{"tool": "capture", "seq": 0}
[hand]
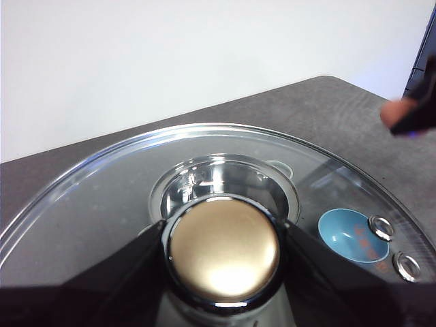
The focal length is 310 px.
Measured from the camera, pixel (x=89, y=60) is 75.9 cm away.
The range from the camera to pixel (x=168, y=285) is 10.0 cm.
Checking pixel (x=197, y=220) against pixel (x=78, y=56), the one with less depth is pixel (x=197, y=220).
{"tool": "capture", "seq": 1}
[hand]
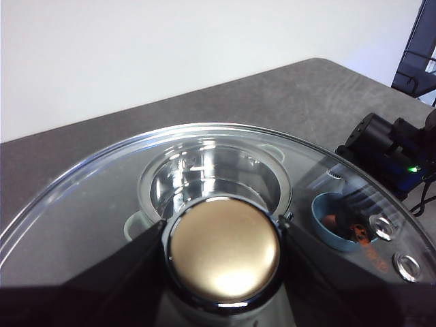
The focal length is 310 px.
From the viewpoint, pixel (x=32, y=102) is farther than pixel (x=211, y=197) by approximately 64.0 cm.
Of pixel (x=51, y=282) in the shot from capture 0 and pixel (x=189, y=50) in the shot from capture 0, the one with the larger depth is pixel (x=189, y=50) in the shot from capture 0.
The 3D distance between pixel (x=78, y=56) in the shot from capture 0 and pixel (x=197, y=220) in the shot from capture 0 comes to 76.7 cm.
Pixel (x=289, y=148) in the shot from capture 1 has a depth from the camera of 21.5 cm.
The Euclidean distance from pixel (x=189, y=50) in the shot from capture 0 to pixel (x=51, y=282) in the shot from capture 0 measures 80.8 cm.
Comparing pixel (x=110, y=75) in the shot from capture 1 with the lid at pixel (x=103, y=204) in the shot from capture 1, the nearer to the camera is the lid at pixel (x=103, y=204) in the shot from capture 1.
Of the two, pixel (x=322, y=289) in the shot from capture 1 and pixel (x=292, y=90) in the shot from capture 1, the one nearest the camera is pixel (x=322, y=289) in the shot from capture 1.
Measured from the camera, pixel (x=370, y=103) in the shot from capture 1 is 94.4 cm away.
